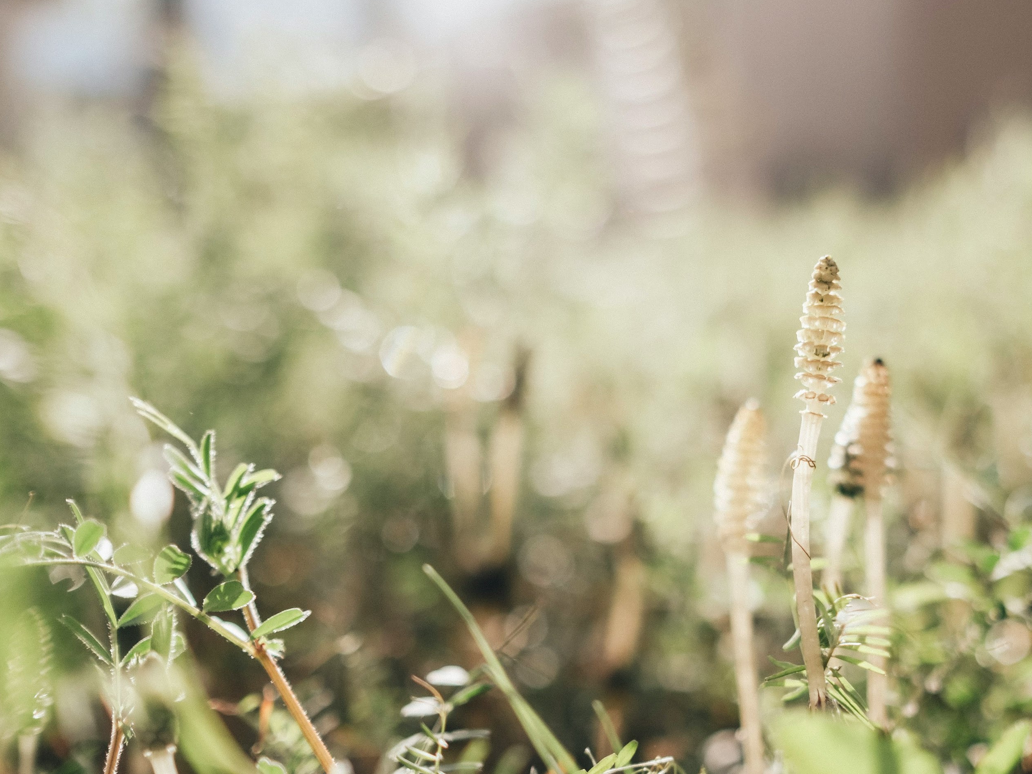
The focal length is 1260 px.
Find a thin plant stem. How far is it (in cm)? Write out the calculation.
Location: (805, 554)
Edges: (808, 403), (811, 708)
Apparent span = sqrt((811 - 808)**2 + (708 - 403)**2) = 305 px
Real span ~ 5.4 cm
Depth = focal length * real span / apparent span = 1260 * 5.4 / 305 = 22.3 cm
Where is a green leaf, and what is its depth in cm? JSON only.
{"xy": [997, 768], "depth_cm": 26.1}
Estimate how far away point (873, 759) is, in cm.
19.4
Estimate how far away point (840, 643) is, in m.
0.233
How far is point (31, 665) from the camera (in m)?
0.266
